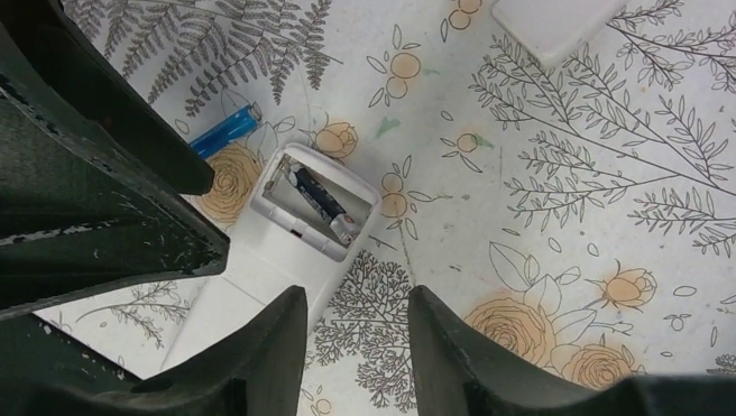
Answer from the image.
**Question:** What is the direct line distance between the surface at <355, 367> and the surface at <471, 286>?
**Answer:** 66 millimeters

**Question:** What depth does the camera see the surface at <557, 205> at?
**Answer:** 206 millimeters

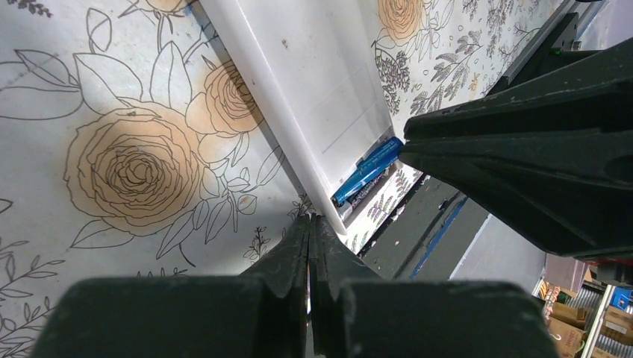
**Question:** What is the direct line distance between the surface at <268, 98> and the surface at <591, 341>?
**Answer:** 3856 millimeters

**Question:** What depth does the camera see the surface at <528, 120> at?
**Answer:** 115 millimeters

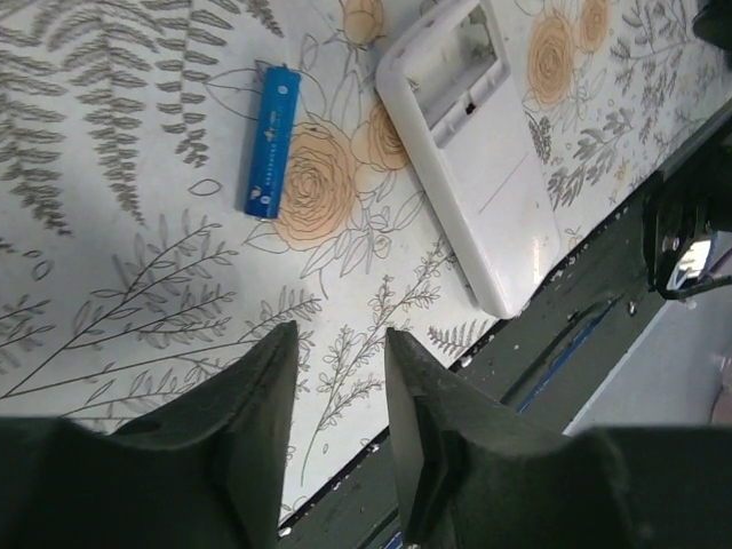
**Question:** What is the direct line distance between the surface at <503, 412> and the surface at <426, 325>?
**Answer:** 131 millimeters

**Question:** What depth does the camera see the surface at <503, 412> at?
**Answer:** 86 millimeters

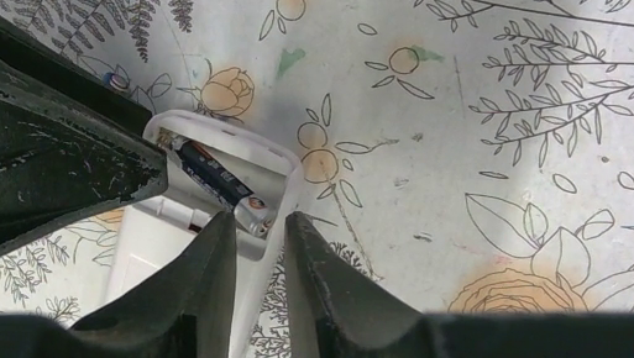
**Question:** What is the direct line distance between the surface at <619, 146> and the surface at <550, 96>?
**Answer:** 22 millimeters

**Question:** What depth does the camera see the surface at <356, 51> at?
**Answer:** 164 millimeters

